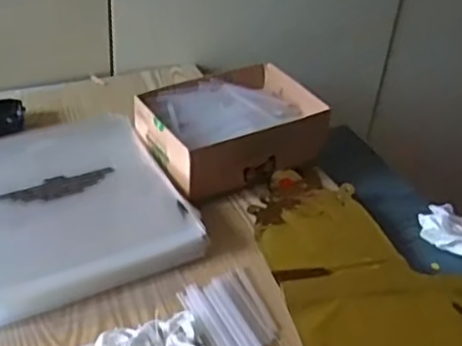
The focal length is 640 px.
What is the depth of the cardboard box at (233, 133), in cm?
71.2
